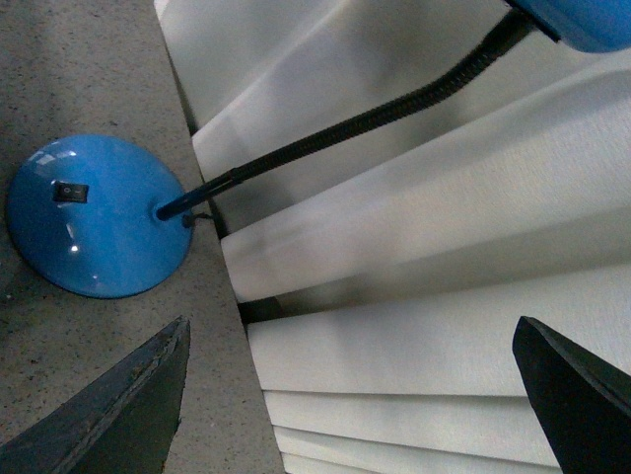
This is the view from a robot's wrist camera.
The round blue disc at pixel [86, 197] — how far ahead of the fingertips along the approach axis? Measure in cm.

roughly 19.7 centimetres

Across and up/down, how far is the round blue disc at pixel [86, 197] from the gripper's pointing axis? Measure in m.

left 0.184 metres; down 0.049 metres

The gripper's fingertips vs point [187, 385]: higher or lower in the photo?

higher

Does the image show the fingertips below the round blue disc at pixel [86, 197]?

yes

